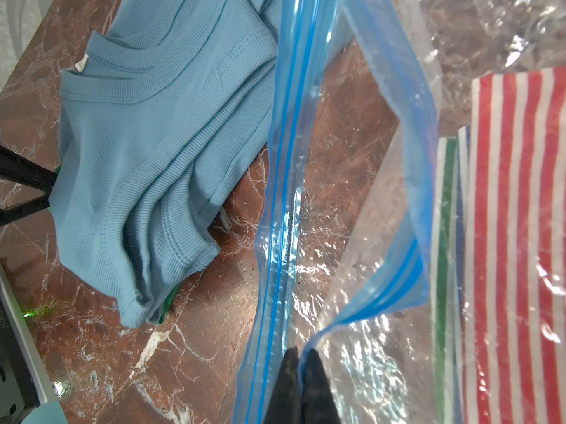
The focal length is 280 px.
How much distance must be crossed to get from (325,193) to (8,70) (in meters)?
0.544

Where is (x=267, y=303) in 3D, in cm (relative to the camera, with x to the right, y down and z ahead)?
(-1.0, 6.0, 19.9)

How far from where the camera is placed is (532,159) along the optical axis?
0.122m

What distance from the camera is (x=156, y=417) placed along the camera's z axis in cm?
22.9

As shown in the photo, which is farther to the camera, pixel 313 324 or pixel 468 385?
pixel 313 324

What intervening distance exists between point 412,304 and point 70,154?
279mm

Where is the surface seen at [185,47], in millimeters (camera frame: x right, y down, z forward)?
(-76, -121, 220)

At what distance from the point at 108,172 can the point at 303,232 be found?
15.3 cm

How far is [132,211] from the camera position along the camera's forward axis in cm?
20.1

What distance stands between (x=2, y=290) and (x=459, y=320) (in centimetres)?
44.1

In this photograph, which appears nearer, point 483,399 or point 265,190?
point 483,399

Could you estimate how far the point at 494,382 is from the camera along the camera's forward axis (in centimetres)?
12.5

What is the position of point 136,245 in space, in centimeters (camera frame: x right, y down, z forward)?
(-10.0, 2.1, 19.9)

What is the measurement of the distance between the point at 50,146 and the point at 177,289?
0.777 ft

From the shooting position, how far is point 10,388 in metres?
0.286

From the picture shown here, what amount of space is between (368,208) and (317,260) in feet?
0.153

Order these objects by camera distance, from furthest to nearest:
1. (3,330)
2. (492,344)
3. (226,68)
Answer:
(3,330), (226,68), (492,344)

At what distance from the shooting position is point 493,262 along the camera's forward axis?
0.419ft

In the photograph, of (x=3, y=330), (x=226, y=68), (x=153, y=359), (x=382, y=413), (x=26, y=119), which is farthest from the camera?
(x=26, y=119)

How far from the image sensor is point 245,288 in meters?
0.208

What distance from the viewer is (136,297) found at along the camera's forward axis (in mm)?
191

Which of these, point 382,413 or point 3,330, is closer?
point 382,413

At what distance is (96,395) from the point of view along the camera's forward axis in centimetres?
25.7
